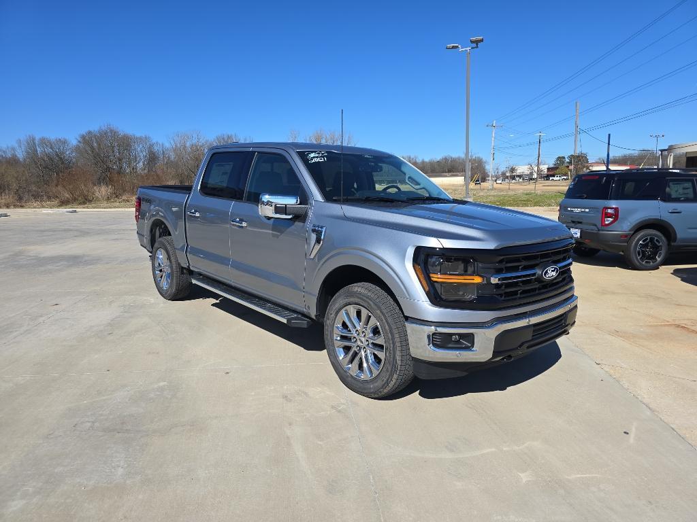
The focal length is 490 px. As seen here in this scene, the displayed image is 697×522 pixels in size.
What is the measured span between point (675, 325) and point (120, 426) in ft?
18.9

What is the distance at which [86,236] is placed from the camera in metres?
14.0

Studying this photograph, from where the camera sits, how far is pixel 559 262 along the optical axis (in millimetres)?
3795

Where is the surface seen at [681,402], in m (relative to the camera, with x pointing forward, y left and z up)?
(3.72, -2.55, -1.08)

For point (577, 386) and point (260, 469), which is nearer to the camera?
point (260, 469)

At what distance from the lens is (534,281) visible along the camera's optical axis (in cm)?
354

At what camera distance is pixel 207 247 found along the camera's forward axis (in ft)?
18.0

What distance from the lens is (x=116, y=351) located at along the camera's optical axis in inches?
185

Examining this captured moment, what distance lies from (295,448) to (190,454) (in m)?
0.65

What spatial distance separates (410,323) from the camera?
330 centimetres

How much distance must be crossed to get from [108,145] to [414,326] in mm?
48760

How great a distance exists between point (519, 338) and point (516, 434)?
0.65 meters

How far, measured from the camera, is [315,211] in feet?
13.4

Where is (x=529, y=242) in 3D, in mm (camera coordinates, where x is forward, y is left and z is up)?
(3449, -1289, 128)

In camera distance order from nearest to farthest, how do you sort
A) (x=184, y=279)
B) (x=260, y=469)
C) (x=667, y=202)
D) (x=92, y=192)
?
1. (x=260, y=469)
2. (x=184, y=279)
3. (x=667, y=202)
4. (x=92, y=192)

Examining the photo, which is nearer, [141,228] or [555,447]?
[555,447]

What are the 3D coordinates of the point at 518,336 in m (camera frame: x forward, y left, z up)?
(3.33, -1.17, -0.52)

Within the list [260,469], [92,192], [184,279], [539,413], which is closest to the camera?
[260,469]

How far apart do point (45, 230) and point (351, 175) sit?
15.3 metres

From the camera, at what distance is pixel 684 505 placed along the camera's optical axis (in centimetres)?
257

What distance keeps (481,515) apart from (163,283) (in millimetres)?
5291

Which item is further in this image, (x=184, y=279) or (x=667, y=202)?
(x=667, y=202)

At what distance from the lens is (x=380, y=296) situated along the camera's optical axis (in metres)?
3.50
